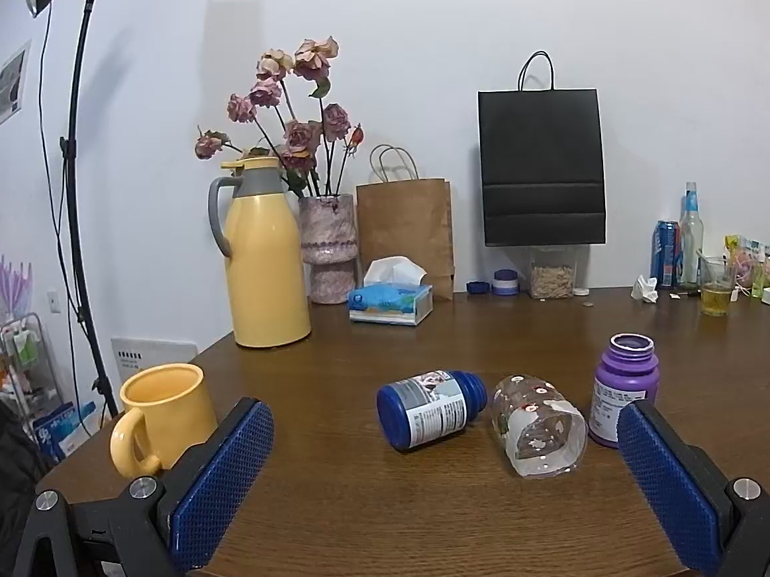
- What's the minimum gripper opening that fits around the blue bottle in inches?
- 2.6in
- Give me the direct distance from the yellow mug at pixel (163, 418) to the brown wooden table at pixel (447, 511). Answer in inches.
- 10.2in
- I'd like to know the distance between the yellow thermos at pixel (265, 259) and the blue bottle at pixel (432, 408). Answer in inches.
- 15.5in
- The length of the blue bottle is what in inches?
- 4.2in
